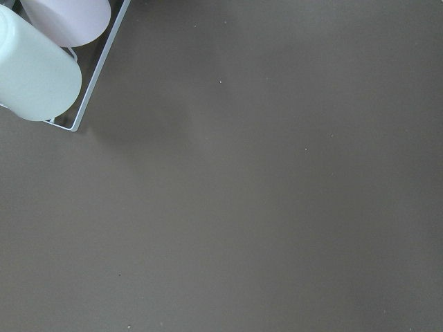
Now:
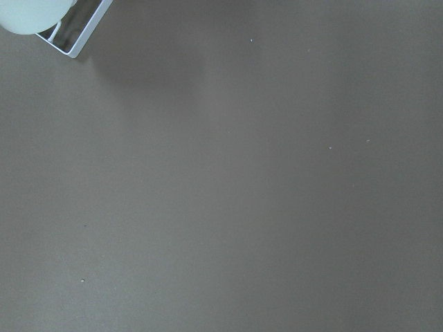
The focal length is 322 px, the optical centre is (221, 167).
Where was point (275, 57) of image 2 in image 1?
[242, 90]
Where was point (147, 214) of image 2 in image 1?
[172, 247]
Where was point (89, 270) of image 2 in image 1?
[133, 315]
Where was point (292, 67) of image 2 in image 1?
[258, 94]
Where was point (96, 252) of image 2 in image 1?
[135, 295]
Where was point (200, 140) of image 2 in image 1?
[201, 171]
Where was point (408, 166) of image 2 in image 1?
[368, 147]
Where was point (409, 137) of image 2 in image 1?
[361, 124]
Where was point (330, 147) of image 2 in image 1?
[305, 148]
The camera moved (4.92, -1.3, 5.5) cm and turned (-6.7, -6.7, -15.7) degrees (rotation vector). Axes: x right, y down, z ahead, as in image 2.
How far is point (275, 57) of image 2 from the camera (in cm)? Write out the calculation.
Match in image 1: (242, 90)
Lens distortion: small
Without the rotation = (242, 90) rotated by (6.7, 6.7, 15.7) degrees = (308, 62)
Disparity in x = 308 − 275 = 33 px
Pixels from centre = 308 − 221 = 87 px
Depth = (focal length × move right − pixels from centre × move ahead) ÷ disparity = (322 × 4.92 − 87 × 5.5) ÷ 33 = (1584.24 − 478.5) ÷ 33 = 1105.74 ÷ 33 = 33.5 cm
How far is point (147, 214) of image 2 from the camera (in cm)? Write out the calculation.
Match in image 1: (172, 247)
Lens distortion: small
Without the rotation = (172, 247) rotated by (6.7, 6.7, 15.7) degrees = (196, 197)
Disparity in x = 196 − 147 = 49 px
Pixels from centre = 196 − 221 = -25 px
Depth = (focal length × move right − pixels from centre × move ahead) ÷ disparity = (322 × 4.92 − (-25) × 5.5) ÷ 49 = (1584.24 − (-137.5)) ÷ 49 = 1721.74 ÷ 49 = 35.1 cm
